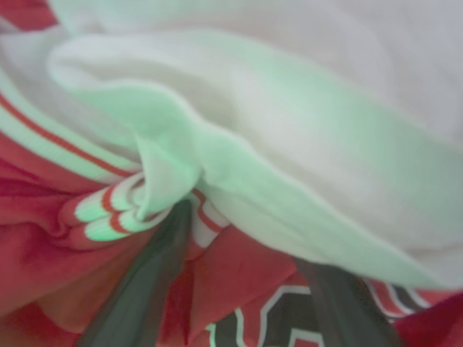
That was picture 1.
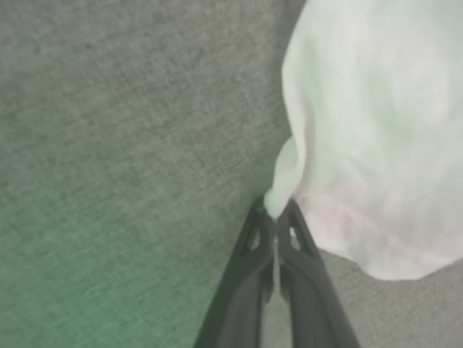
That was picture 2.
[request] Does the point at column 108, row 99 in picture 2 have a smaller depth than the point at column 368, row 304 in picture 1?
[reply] nope
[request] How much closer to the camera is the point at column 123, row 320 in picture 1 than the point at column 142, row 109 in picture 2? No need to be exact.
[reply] 3 cm
